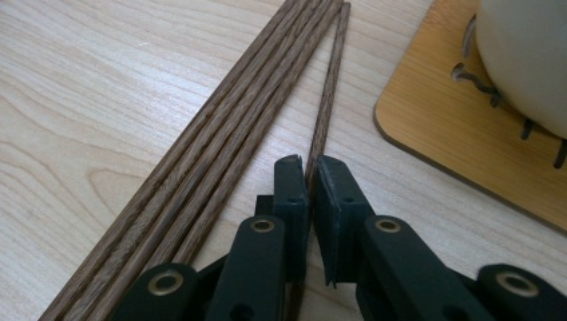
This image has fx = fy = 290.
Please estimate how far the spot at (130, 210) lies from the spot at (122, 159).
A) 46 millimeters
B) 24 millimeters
B

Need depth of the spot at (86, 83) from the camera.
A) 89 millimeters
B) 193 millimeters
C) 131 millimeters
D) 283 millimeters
C

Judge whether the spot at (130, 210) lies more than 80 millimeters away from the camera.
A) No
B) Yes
B

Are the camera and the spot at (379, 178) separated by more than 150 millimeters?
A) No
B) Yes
A

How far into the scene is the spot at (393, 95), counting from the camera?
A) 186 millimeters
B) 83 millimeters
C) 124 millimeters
C

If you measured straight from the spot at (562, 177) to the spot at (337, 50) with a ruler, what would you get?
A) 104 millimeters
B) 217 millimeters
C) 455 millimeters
A

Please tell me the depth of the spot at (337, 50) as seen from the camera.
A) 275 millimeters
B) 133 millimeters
B

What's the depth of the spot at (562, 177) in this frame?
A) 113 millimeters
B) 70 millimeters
A

